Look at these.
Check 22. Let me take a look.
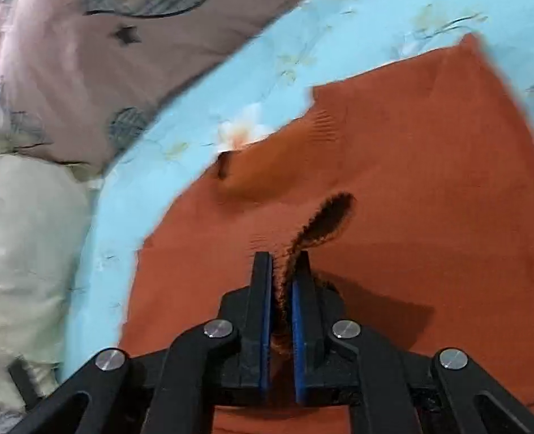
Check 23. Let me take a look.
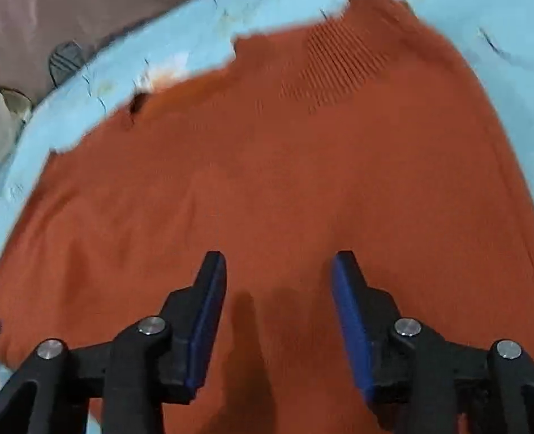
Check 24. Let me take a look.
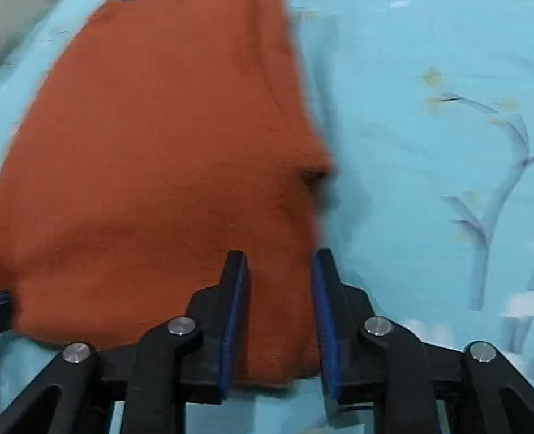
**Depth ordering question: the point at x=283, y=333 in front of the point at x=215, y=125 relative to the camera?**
yes

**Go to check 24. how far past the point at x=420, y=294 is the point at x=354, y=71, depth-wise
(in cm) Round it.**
8

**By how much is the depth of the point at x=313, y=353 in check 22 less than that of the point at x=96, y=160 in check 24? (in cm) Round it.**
9

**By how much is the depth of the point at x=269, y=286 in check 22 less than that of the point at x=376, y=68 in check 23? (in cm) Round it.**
7

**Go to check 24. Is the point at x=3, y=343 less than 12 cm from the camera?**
no

